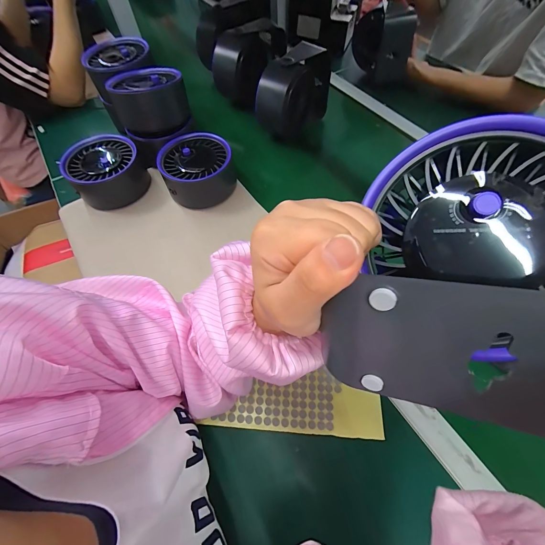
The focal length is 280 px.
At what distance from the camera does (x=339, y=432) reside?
0.359 m

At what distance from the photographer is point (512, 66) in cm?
65.3

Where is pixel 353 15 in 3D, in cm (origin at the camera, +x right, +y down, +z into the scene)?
(24.9, -78.9, 86.2)

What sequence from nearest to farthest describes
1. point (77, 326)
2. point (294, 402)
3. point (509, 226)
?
point (509, 226), point (77, 326), point (294, 402)

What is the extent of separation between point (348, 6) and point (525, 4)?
44.3 cm

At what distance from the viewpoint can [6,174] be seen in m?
0.910

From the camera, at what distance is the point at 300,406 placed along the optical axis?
1.233 ft

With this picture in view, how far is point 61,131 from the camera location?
761 millimetres

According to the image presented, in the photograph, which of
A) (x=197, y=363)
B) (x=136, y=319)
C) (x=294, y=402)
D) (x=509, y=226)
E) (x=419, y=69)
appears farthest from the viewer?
(x=419, y=69)

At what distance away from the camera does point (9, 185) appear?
1026 millimetres

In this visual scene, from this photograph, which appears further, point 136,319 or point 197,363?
point 197,363

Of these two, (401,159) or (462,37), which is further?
(462,37)

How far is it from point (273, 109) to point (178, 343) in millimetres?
556

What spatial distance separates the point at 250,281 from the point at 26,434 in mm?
152

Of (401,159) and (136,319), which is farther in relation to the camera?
(136,319)

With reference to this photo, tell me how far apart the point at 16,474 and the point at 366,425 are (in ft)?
1.133

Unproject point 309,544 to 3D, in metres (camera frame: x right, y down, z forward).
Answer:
(0.026, 0.197, 0.203)

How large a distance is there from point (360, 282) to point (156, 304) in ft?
0.894

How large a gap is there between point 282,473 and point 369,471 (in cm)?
10.4

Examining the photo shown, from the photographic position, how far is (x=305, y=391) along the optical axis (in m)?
0.386

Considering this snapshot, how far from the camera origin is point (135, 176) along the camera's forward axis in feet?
1.800

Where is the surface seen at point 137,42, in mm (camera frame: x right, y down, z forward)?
(-306, -522, 636)

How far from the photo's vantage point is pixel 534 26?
1.956ft
